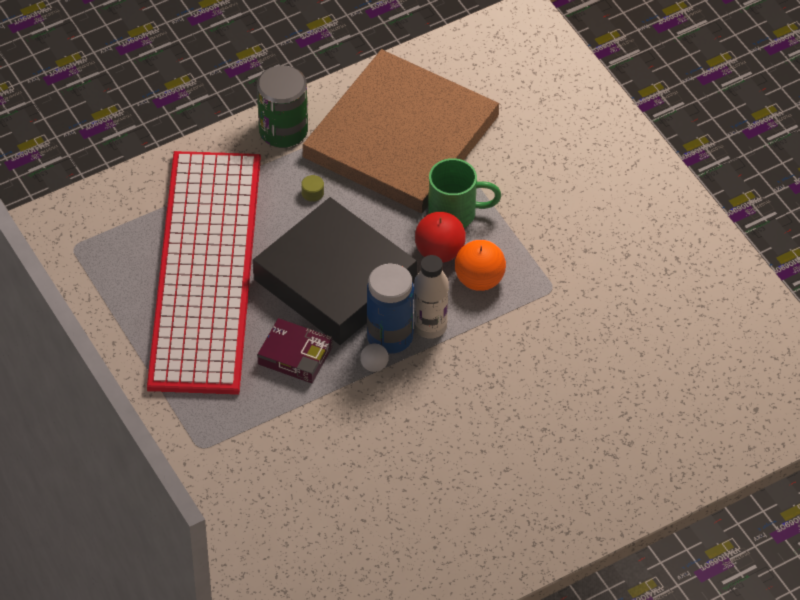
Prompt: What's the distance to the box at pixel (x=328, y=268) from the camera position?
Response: about 4.29 meters

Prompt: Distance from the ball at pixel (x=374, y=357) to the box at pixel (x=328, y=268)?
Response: about 0.16 meters

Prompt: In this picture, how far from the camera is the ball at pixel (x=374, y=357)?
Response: about 4.20 meters

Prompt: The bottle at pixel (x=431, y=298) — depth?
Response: about 4.20 meters

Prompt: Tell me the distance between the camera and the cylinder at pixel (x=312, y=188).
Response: about 4.41 meters

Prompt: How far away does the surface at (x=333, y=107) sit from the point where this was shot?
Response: about 4.49 meters

